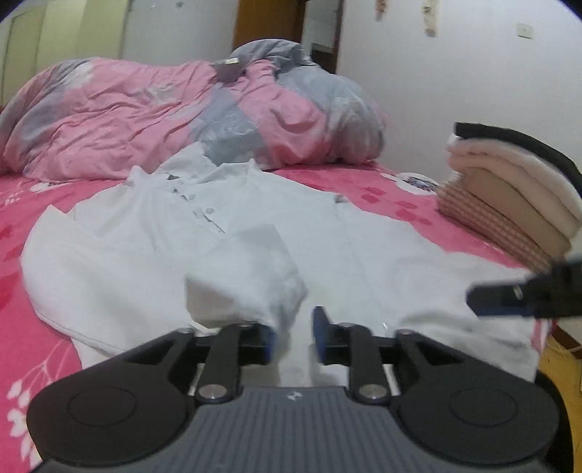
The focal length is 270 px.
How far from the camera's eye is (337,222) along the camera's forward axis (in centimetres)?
37.0

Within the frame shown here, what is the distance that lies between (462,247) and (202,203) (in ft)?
1.354

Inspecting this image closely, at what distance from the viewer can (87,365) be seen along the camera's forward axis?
130 mm

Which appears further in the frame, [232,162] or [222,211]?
[232,162]

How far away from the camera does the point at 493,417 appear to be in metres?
0.039

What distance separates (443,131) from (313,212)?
4.242 feet

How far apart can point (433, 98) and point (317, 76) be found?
0.958 meters

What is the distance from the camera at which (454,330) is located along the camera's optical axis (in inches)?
7.67

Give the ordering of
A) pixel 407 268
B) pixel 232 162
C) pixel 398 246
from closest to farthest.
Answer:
pixel 407 268 → pixel 398 246 → pixel 232 162

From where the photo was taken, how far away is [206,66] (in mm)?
725

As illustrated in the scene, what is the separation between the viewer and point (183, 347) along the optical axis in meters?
0.079

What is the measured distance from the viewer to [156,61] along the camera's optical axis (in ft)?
5.654

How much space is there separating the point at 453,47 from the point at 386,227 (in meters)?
1.464

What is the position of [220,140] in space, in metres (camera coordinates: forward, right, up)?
(0.527, -0.151, 0.222)

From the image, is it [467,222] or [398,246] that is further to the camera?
[467,222]

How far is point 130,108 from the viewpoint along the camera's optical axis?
23.34 inches

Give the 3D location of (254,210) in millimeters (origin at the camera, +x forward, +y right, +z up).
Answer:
(382, -55, 51)

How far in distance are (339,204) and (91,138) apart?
2.040 ft

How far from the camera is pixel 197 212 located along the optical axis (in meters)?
0.362

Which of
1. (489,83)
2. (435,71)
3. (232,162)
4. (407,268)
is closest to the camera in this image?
(407,268)

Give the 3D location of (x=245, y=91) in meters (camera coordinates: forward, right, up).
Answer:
(0.607, -0.122, 0.398)

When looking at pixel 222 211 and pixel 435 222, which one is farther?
pixel 435 222

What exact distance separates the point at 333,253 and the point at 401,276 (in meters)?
0.078
